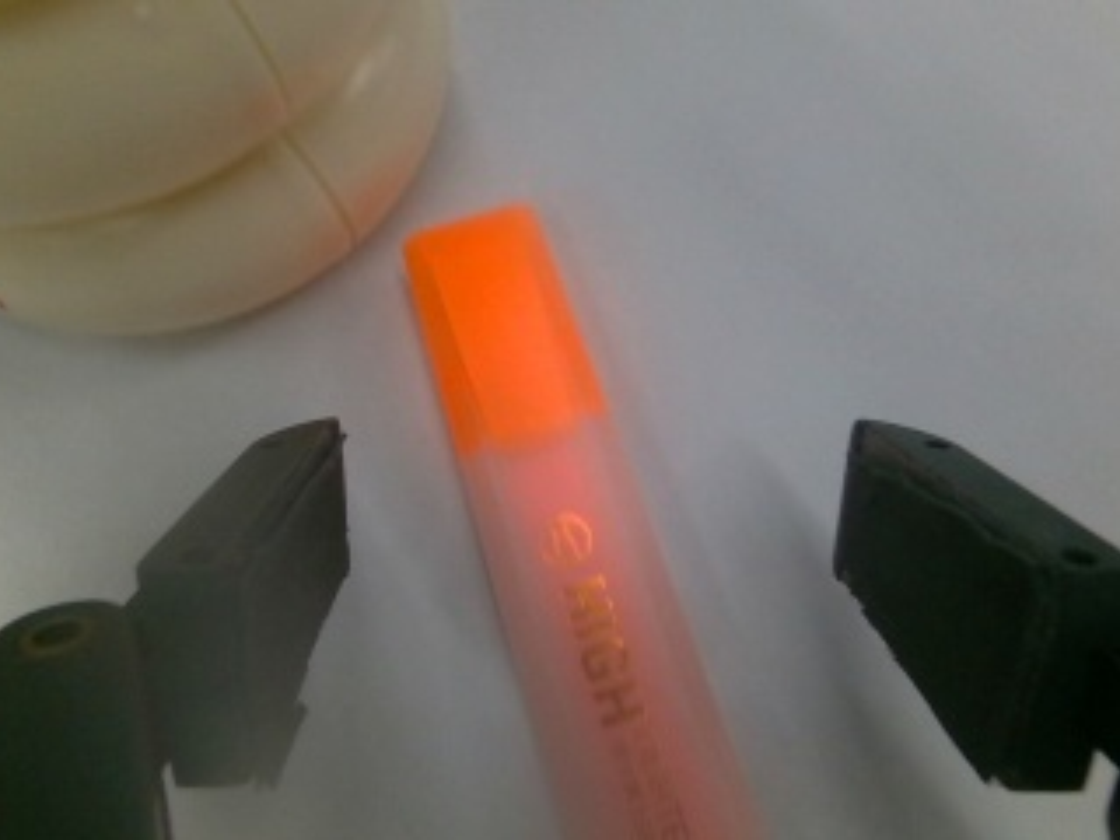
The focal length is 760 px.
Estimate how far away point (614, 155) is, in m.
0.142
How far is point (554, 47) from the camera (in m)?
0.151
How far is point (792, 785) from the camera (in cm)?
10.7
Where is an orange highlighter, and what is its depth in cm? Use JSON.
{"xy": [624, 719], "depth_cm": 10.2}
